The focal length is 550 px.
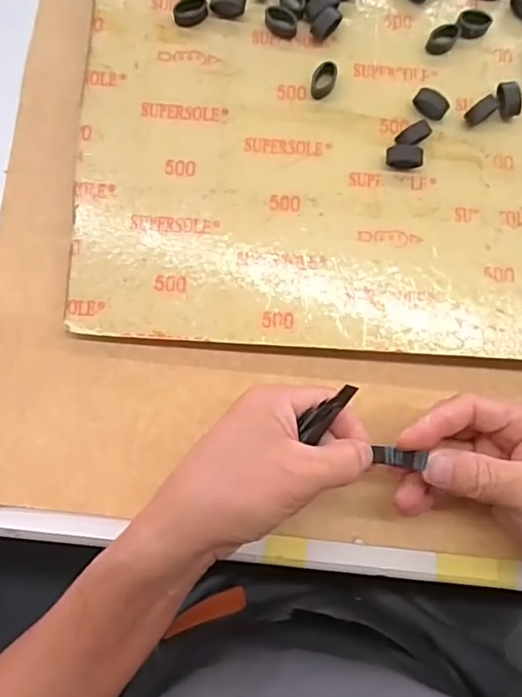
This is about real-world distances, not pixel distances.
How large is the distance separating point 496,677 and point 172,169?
436mm

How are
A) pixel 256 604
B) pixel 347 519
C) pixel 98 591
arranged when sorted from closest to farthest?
pixel 98 591
pixel 347 519
pixel 256 604

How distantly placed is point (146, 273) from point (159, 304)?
20mm

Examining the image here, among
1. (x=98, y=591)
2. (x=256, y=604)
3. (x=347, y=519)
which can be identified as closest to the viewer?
(x=98, y=591)

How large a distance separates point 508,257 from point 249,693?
0.286 metres

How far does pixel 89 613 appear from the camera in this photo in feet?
0.863

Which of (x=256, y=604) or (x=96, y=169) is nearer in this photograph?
(x=96, y=169)

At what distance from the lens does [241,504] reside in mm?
252

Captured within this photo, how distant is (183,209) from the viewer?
1.103ft

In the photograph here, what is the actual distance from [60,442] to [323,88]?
0.890 feet

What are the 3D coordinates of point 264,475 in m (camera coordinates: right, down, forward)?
(0.001, 0.058, 0.255)

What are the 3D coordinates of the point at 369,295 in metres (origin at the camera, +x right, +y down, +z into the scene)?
(0.065, -0.032, 0.331)

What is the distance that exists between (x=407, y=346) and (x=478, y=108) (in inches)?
6.06

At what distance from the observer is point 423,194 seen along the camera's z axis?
0.338 m

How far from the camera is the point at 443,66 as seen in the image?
0.350 metres

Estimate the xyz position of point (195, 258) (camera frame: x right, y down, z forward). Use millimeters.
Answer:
(-40, -54, 334)

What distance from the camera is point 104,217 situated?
0.335m

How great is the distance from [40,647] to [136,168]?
0.876 ft

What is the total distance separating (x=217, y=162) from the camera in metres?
0.340

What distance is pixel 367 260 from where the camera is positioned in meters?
0.334

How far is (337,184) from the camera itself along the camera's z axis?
1.111 feet

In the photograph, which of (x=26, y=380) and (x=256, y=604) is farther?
(x=256, y=604)

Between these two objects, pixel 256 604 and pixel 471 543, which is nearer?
pixel 471 543
